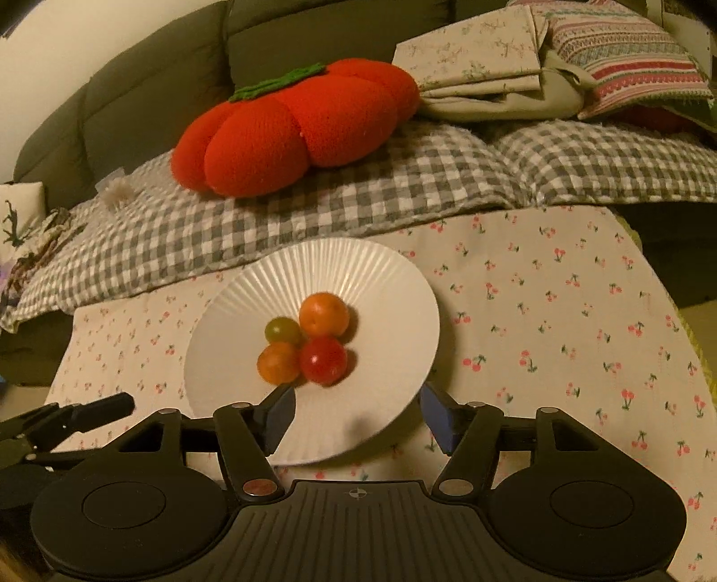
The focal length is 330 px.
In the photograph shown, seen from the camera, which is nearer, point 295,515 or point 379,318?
point 295,515

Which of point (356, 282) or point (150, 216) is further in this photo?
point (150, 216)

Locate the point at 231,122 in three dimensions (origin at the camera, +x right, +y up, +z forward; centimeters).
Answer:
(-15.5, 22.5, 33.5)

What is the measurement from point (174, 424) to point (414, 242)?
0.980 feet

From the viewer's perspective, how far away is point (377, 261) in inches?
11.51

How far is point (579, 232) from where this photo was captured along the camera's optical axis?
0.291 meters

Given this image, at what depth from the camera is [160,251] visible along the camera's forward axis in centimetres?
39.5

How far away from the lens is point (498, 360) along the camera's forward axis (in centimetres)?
24.1

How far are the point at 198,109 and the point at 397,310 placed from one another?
829 millimetres

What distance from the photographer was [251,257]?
0.376 meters

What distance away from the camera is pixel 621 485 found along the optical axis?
0.046 meters

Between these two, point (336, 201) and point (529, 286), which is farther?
point (336, 201)

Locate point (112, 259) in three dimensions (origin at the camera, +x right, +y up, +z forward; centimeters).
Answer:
(-38.4, 7.8, 40.9)

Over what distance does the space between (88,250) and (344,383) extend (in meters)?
0.527

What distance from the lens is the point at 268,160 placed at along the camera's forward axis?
326mm

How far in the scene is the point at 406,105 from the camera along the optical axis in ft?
1.191

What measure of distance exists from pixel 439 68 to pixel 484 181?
276mm
